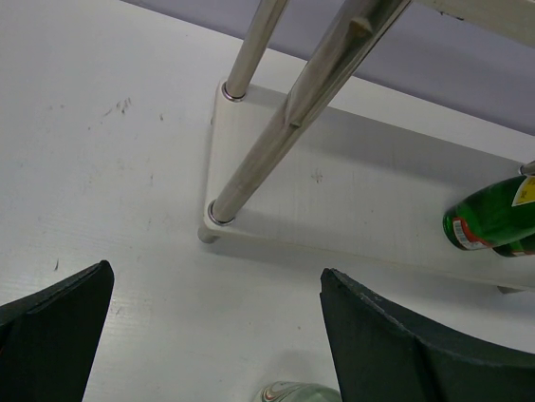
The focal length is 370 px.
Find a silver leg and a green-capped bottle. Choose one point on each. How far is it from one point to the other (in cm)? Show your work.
Silver leg: pixel (360, 23), depth ≈ 16.4 cm
Green-capped bottle: pixel (495, 216), depth ≈ 40.6 cm
Difference across the image ≈ 24.7 cm
Depth difference = 40.6 − 16.4 = 24.2 cm
Straight-line distance = √(difference across the image² + depth difference²) = √(24.7² + 24.2²) = 34.6 cm
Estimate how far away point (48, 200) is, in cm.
40.0
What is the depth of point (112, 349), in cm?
37.0
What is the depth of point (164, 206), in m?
0.44
